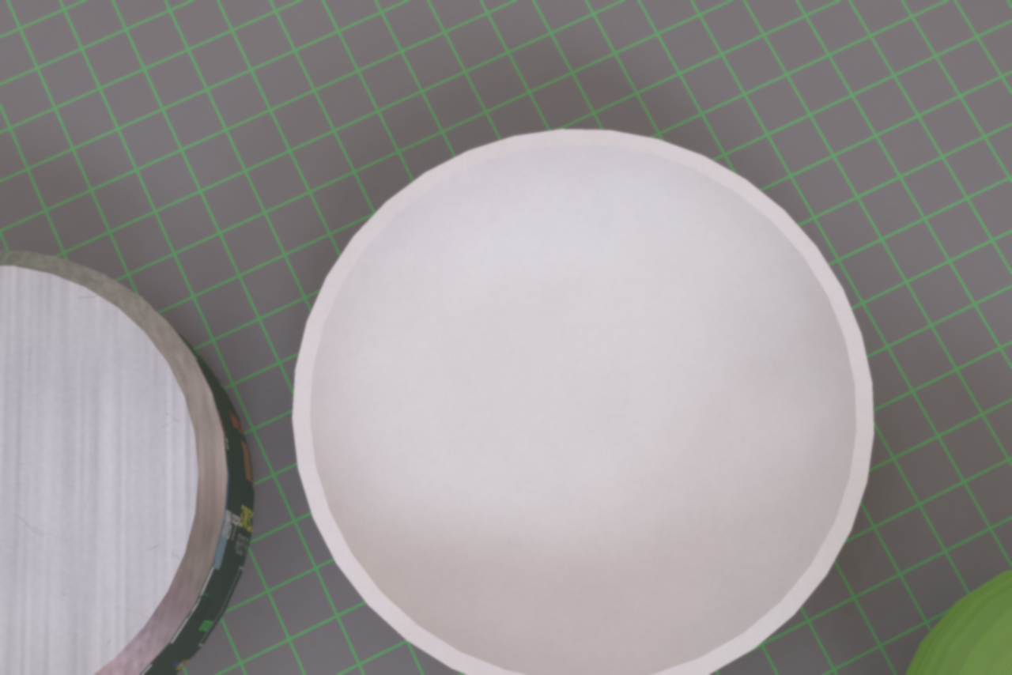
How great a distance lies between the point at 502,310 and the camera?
27.4 cm

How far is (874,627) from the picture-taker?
0.864 ft

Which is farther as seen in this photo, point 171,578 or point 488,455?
point 488,455

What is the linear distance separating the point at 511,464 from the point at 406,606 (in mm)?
38

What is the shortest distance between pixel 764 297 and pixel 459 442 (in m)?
0.064

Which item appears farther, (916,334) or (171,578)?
(916,334)

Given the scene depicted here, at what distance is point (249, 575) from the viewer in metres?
0.266

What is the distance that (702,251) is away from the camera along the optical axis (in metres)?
0.268

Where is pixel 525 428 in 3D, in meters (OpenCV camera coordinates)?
(0.004, 0.017, 0.268)

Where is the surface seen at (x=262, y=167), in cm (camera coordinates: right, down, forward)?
(-4.9, -3.4, 28.5)

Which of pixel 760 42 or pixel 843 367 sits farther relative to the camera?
pixel 760 42

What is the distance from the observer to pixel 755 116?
288mm

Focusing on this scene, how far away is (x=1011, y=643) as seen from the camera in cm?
21.2

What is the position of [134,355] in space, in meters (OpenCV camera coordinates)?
(-0.063, 0.003, 0.240)

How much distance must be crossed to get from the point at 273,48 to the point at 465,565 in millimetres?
114

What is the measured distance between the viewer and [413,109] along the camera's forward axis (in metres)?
0.288

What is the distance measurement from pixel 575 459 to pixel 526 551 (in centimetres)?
2.0

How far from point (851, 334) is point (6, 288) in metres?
0.147

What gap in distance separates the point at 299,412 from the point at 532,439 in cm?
4.7

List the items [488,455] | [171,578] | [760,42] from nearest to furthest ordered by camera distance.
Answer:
[171,578], [488,455], [760,42]

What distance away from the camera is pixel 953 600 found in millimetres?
265

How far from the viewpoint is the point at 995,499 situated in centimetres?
26.9

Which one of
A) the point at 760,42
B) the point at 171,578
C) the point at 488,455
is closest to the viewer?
the point at 171,578
